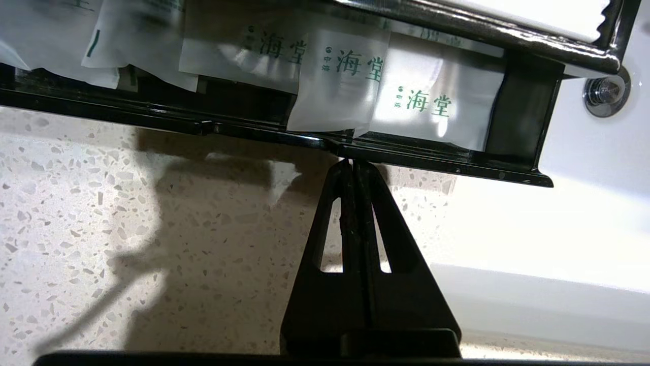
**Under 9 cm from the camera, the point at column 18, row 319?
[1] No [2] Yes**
[1]

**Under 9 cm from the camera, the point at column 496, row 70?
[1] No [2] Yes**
[1]

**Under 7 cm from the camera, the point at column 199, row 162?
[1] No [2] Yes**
[1]

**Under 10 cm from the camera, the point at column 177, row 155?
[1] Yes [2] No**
[2]

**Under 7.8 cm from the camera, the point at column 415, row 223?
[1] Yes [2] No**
[2]

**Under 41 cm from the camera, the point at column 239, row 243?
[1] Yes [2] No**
[1]

